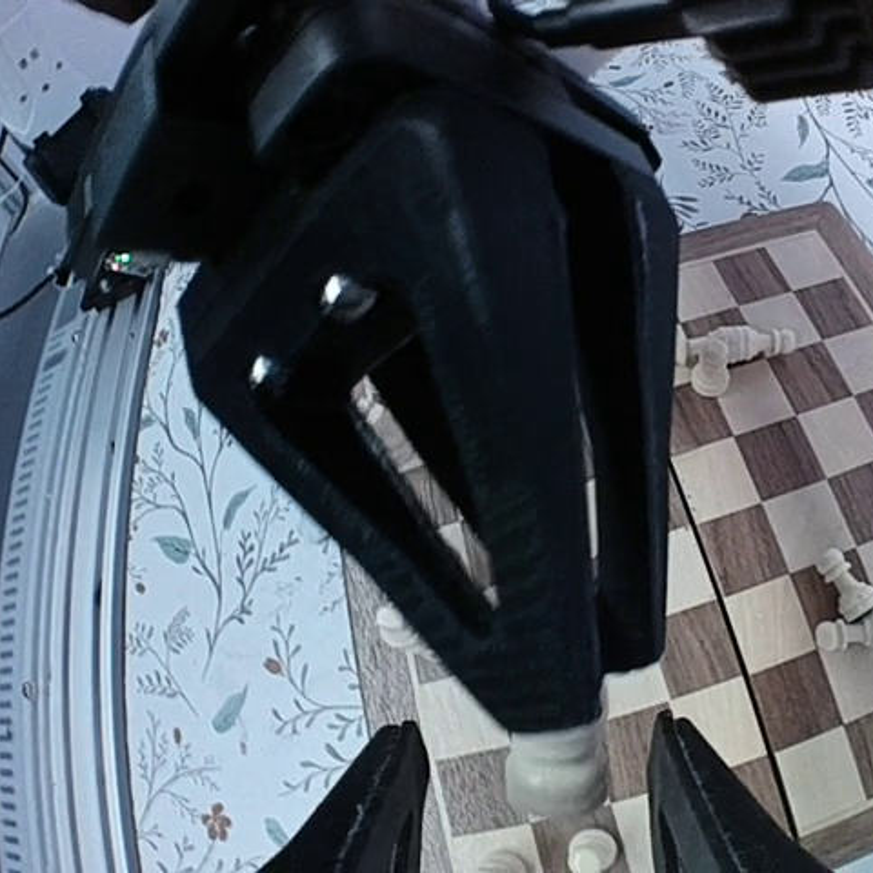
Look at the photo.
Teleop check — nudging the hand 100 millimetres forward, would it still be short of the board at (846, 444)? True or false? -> True.
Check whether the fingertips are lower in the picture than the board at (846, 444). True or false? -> True.
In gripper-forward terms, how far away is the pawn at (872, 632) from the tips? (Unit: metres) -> Roughly 0.076 metres ahead of the tips.
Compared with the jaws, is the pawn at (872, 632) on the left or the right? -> Should be right.
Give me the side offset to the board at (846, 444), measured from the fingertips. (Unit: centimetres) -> 13.3 centimetres right to line up with the board at (846, 444).
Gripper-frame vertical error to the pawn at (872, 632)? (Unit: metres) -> For the arm to point straight at the pawn at (872, 632), its up/down shift in the end effector's frame is 0.055 metres down.
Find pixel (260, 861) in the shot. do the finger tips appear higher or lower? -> The finger tips are higher in the shot.
